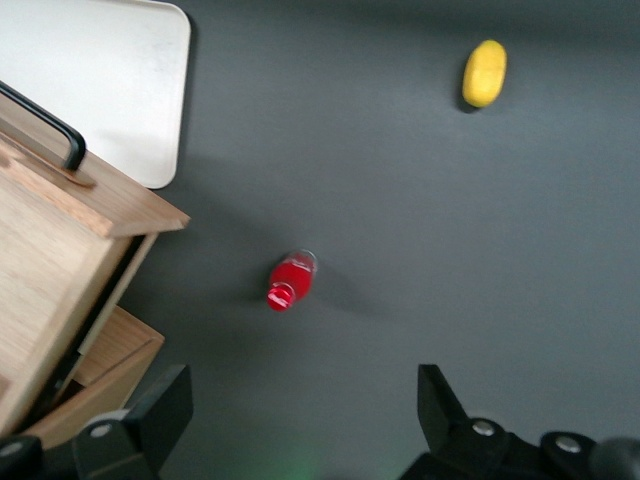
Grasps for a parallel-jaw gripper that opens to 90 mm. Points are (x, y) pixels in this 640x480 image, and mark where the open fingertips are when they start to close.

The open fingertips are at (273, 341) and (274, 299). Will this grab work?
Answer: No

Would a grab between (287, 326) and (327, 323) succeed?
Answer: No

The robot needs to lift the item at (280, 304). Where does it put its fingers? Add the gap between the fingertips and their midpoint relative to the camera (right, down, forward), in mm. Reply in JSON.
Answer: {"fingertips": [[263, 291], [304, 291]], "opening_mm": 50, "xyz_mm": [-49, 62, 467]}

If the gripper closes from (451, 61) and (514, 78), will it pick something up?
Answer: Yes

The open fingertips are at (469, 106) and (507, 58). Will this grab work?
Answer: Yes

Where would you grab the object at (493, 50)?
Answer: [[457, 71], [505, 78]]

